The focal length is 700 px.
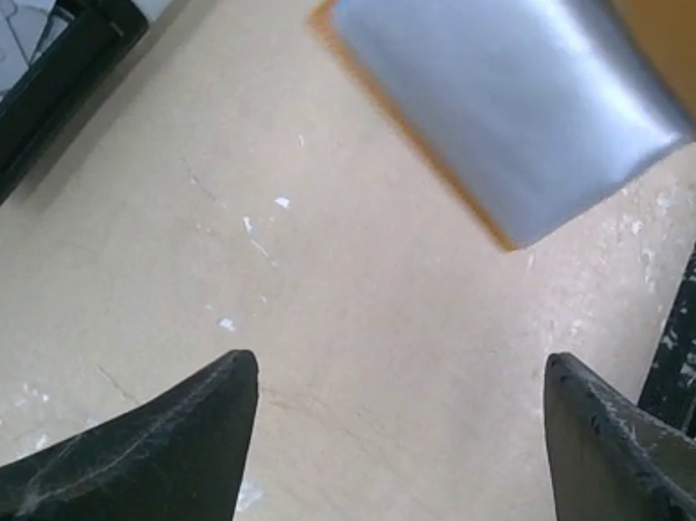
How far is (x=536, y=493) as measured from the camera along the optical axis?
1.222ft

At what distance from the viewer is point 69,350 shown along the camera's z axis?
366mm

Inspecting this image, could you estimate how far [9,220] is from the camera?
0.38m

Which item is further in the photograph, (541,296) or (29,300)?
(541,296)

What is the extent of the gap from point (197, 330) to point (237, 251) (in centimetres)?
4.6

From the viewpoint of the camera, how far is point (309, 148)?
39.7 cm

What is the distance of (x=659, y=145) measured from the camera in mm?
154

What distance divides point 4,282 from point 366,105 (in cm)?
20.8

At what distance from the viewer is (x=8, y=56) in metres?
0.37

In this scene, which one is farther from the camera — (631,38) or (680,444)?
(631,38)

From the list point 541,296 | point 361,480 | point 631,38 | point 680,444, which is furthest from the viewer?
point 541,296

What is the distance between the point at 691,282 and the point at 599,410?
0.35 m

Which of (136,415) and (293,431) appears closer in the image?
(136,415)

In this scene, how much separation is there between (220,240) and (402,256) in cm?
9.8

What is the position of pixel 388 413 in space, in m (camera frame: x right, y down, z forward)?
(0.022, 0.081, 0.373)

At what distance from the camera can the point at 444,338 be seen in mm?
384

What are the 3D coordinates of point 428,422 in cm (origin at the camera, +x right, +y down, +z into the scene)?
(4.3, 8.7, 37.4)

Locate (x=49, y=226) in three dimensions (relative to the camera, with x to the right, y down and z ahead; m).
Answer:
(-0.150, -0.017, 0.376)

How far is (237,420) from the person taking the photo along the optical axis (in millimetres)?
137

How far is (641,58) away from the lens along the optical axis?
0.14 meters

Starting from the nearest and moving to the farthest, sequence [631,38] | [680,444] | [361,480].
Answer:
1. [680,444]
2. [631,38]
3. [361,480]

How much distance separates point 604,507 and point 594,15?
0.10 m

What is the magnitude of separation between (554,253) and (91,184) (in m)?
0.26
